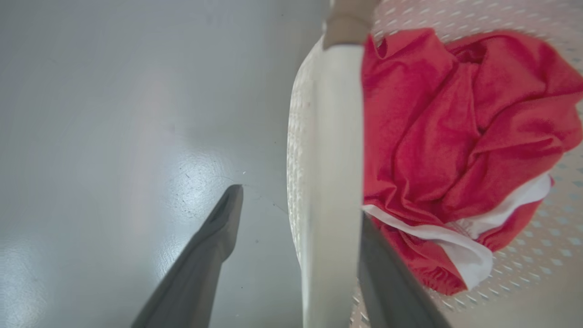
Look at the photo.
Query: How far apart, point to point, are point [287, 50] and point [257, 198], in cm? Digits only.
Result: 12.4
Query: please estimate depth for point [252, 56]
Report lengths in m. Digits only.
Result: 0.172
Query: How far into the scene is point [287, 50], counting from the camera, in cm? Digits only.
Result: 17.1
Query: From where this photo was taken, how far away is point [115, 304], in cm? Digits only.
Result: 22.1
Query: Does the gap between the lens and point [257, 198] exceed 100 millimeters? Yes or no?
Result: yes
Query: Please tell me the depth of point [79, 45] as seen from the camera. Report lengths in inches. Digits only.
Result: 6.4
